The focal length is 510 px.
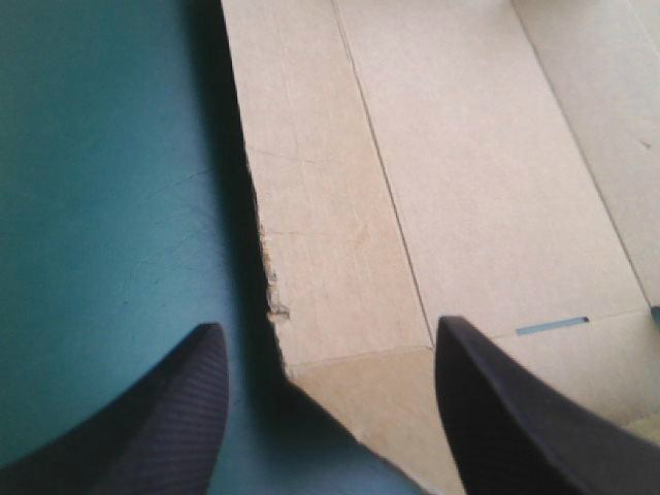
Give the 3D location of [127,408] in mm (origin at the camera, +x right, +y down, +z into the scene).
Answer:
(-32, 30, 82)

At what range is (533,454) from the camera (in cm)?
6.7

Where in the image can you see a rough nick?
[273, 299]

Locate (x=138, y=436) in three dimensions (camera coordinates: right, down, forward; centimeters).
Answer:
(-2.7, 3.1, 7.4)

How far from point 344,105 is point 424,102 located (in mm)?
64

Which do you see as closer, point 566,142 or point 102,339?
point 102,339

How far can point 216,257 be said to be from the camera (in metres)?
0.245

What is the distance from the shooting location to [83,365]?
0.673ft

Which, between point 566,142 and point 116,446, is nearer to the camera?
point 116,446

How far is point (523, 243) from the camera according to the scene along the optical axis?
329mm

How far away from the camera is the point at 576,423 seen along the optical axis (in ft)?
0.240

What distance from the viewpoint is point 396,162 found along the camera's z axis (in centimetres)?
31.5

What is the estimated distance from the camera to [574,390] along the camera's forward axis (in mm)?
298

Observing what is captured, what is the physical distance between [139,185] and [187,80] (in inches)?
2.77

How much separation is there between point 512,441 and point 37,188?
8.67 inches

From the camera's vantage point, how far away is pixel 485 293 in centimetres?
30.1

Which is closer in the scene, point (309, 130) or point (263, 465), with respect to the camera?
point (263, 465)

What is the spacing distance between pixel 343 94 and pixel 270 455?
0.209 metres
